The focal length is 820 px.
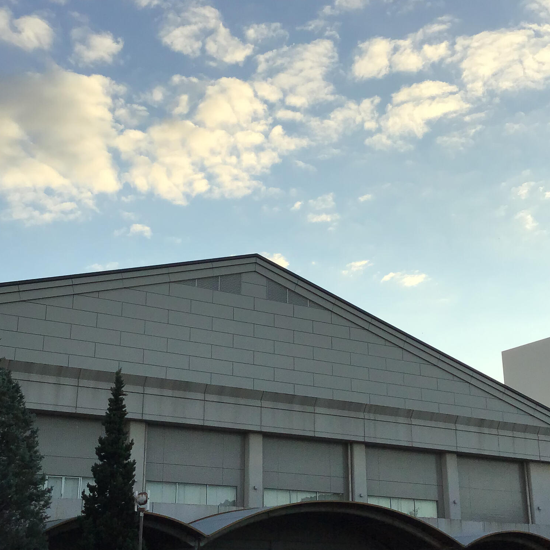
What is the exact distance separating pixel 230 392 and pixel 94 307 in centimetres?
722

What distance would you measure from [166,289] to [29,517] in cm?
1432

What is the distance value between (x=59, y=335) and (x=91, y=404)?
341cm

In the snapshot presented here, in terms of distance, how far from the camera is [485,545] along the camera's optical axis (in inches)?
1434

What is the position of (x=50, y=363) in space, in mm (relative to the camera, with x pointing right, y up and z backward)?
(-9479, -3747, -34373)

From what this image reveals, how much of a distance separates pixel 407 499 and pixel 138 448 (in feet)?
47.1

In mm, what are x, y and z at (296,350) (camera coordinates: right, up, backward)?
(1095, -3792, -40766)

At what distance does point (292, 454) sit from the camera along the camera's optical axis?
38.5 metres

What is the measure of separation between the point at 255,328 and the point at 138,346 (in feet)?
20.3

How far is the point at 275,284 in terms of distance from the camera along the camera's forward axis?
41814mm

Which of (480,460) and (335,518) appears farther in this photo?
(480,460)

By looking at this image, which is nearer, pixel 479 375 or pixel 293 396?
pixel 293 396

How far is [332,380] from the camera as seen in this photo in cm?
4114

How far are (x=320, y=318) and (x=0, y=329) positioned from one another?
16.2m

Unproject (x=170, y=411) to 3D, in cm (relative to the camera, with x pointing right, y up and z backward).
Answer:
(-458, -600, -3553)

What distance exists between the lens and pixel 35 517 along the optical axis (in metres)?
26.6

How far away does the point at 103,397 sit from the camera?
34.4 m

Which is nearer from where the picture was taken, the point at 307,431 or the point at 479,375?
the point at 307,431

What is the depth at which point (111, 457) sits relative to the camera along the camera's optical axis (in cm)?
2799

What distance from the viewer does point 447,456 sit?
138 ft

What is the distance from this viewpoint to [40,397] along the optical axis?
109 feet
